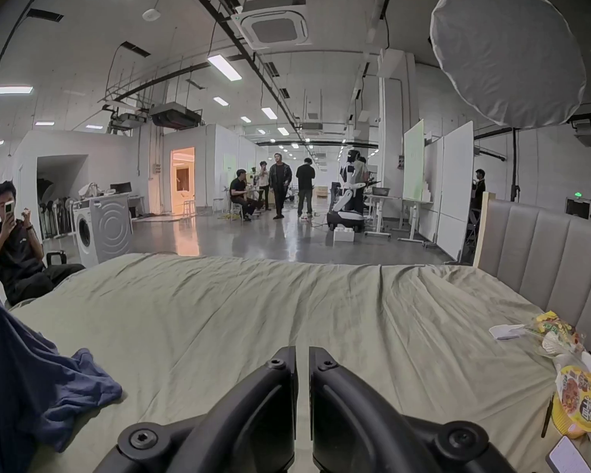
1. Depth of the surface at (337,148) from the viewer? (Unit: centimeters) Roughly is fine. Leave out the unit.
692
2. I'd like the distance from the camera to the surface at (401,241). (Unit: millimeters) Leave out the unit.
3471
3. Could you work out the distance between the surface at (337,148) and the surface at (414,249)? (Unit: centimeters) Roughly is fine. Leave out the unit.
501
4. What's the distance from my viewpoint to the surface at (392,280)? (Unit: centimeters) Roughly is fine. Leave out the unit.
75
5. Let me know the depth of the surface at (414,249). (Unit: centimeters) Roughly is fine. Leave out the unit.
302
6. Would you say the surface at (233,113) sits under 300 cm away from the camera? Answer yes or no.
No.
